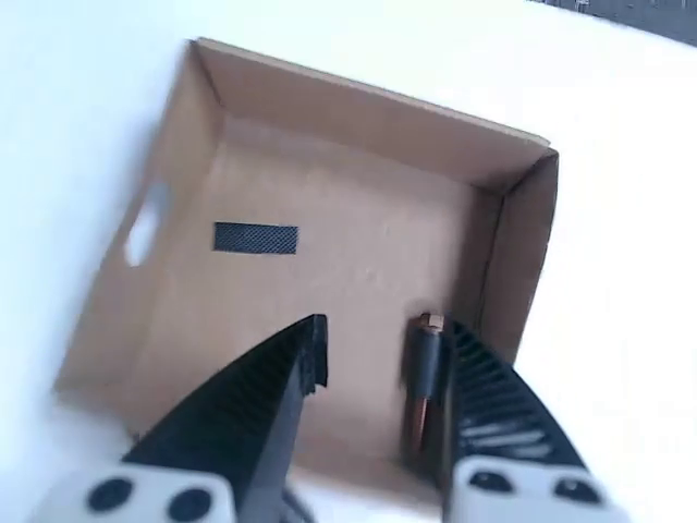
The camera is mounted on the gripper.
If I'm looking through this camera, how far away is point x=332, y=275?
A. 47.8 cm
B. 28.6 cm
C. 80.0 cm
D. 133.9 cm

B

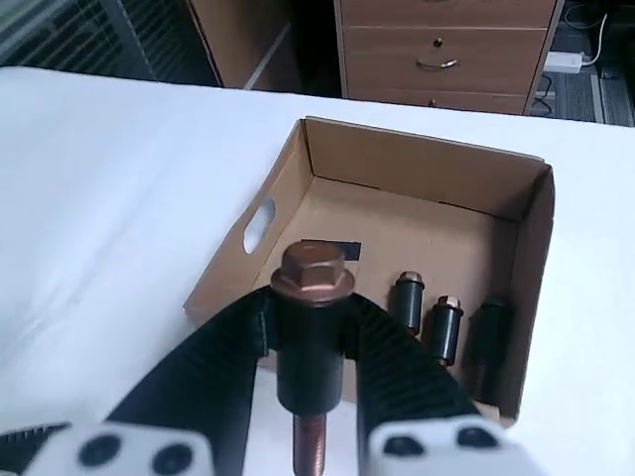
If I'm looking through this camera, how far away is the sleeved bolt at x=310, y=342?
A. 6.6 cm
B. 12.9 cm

B

